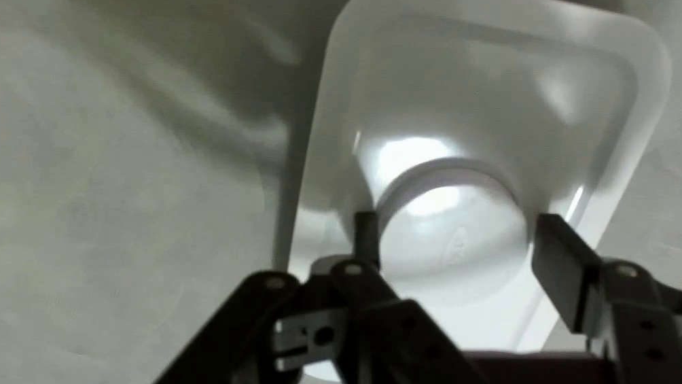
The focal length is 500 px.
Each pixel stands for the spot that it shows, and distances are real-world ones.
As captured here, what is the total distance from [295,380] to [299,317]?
0.019 m

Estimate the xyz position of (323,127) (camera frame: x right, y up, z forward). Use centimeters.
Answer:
(-0.6, 2.2, 17.0)

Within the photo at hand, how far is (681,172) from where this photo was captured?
0.197 metres

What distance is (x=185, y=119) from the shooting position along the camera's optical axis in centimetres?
19.2

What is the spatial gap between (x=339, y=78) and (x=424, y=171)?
0.140ft

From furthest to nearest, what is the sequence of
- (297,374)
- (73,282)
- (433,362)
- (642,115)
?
(73,282), (642,115), (297,374), (433,362)

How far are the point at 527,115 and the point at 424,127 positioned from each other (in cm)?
3.6

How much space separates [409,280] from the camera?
0.559ft

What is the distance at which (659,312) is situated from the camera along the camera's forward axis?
96 mm

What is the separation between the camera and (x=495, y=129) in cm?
17.3

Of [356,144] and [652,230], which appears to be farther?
[652,230]

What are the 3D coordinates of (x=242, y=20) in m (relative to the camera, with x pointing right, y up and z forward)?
(-0.033, 0.059, 0.173)

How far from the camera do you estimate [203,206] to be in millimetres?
212

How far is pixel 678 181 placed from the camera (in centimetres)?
19.9

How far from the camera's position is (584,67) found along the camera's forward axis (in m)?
0.161

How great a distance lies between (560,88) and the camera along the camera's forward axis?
16.5cm

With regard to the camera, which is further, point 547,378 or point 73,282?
point 73,282

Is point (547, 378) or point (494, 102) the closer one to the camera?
point (547, 378)

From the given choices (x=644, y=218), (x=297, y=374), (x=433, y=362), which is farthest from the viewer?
(x=644, y=218)

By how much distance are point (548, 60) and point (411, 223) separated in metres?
0.070

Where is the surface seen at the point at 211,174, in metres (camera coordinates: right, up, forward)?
(-0.052, 0.007, 0.204)

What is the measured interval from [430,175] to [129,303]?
0.160 metres

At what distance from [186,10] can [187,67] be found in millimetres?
20
